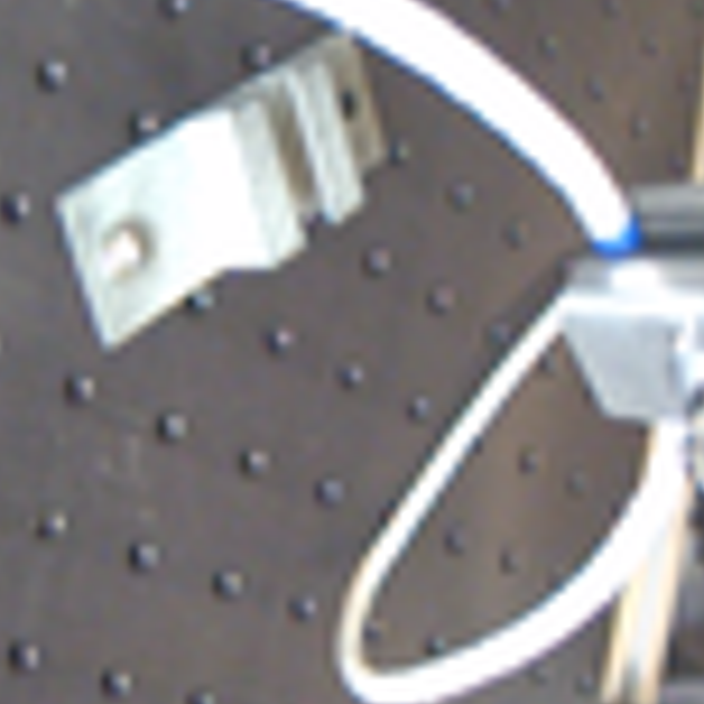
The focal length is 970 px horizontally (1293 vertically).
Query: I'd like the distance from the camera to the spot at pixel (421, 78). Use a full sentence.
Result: In camera coordinates, the spot at pixel (421, 78) has a depth of 283 mm.
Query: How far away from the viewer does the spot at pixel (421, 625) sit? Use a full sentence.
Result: The camera is separated from the spot at pixel (421, 625) by 292 mm.
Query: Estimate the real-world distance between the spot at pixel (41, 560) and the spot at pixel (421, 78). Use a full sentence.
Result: As the crow flies, the spot at pixel (41, 560) to the spot at pixel (421, 78) is 149 mm.
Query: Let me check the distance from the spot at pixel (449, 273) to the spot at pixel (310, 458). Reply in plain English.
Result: Straight-line distance, the spot at pixel (449, 273) to the spot at pixel (310, 458): 63 mm.
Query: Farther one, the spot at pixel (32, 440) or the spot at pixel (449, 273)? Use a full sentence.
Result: When the spot at pixel (32, 440) and the spot at pixel (449, 273) are compared by camera distance, the farther is the spot at pixel (449, 273).
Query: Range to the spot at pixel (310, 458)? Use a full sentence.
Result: The range from the camera to the spot at pixel (310, 458) is 266 mm.
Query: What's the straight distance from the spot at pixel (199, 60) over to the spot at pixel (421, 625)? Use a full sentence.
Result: The spot at pixel (421, 625) lies at a distance from the spot at pixel (199, 60) of about 142 mm.
